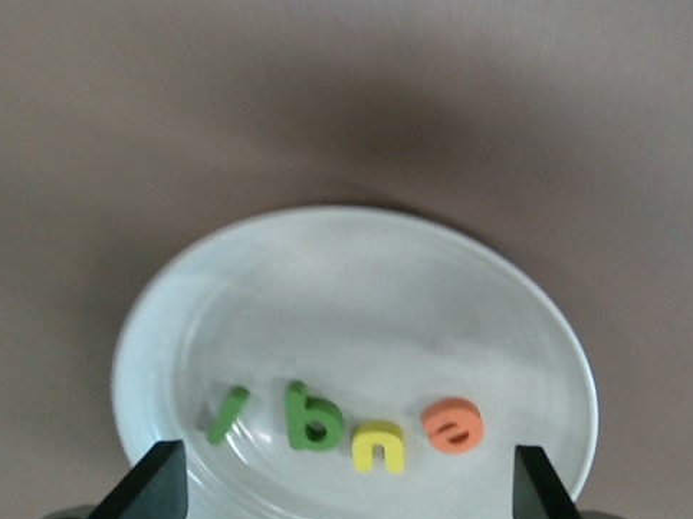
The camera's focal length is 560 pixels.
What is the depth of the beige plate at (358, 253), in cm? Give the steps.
Physical size ≈ 19.5 cm
Edge pixels: (112, 401), (597, 401)
Size in pixels = 597 - 112 = 485 px
Distance = focal length × physical size / size in pixels = 560 × 19.5 / 485 = 22.5 cm
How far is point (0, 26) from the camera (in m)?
0.203
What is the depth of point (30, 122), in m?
0.216
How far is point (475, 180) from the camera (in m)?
0.212
